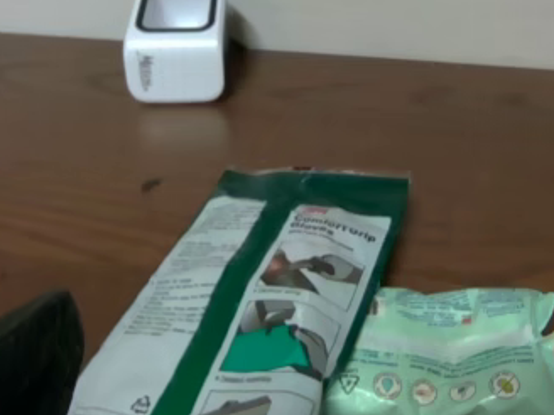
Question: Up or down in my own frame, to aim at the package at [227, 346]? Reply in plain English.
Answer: The gripper should go down.

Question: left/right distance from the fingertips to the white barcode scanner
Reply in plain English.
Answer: About 158 millimetres to the left, I think.

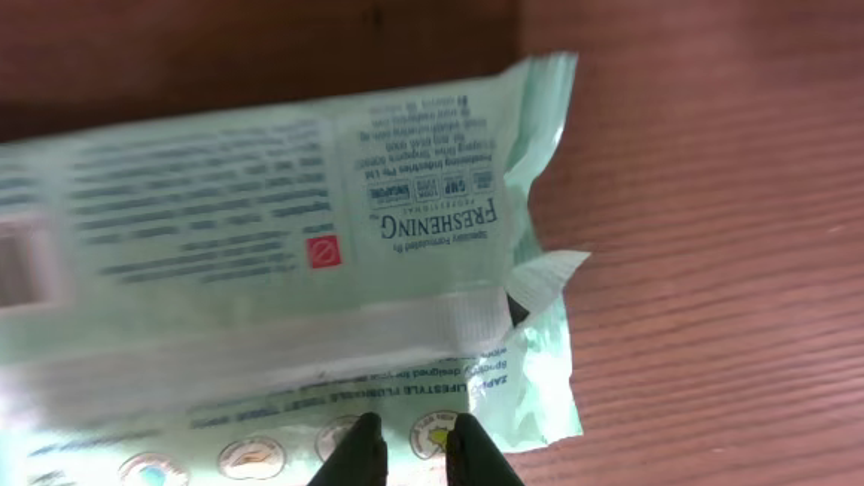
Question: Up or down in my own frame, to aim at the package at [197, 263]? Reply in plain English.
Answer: The gripper should go up.

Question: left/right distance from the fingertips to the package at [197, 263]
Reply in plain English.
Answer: About 38 millimetres to the left, I think.

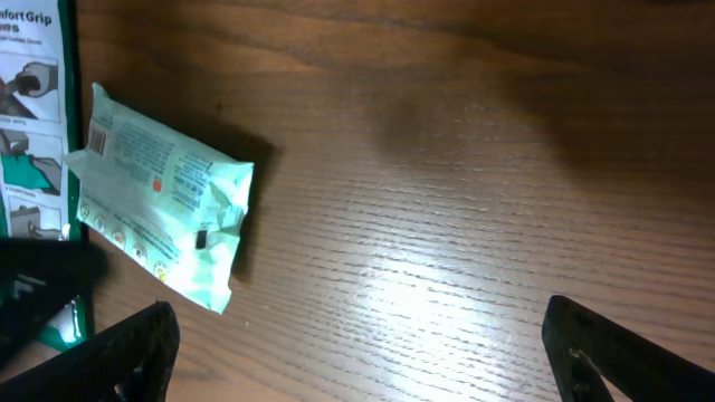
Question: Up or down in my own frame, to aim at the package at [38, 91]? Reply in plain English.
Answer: The gripper should go up.

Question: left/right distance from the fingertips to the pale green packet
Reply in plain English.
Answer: About 95 millimetres to the left, I think.

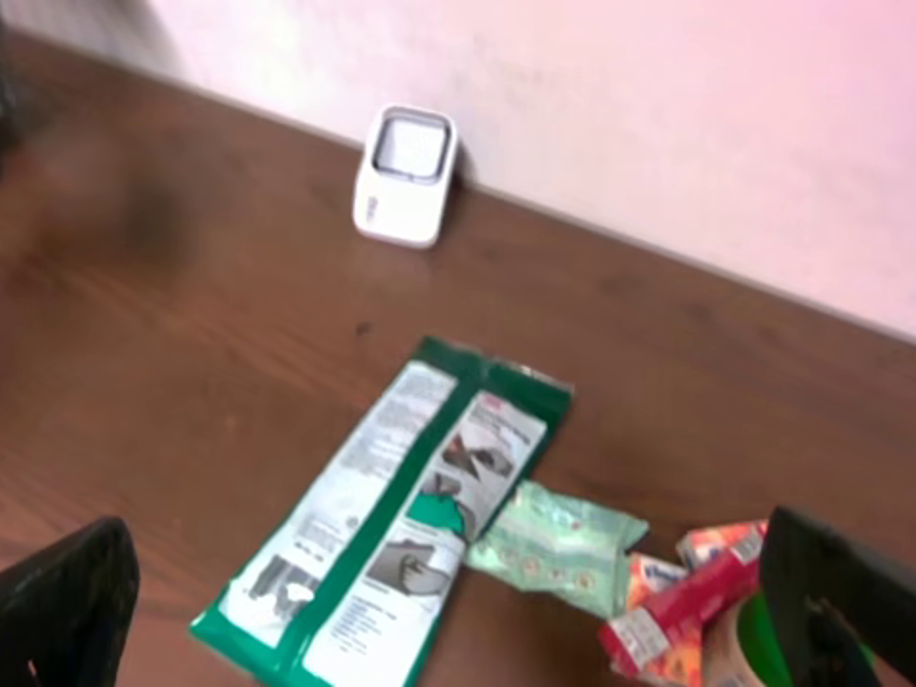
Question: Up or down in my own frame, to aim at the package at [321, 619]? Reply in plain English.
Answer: The gripper should go down.

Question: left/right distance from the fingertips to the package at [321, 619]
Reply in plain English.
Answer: About 71 millimetres to the left, I think.

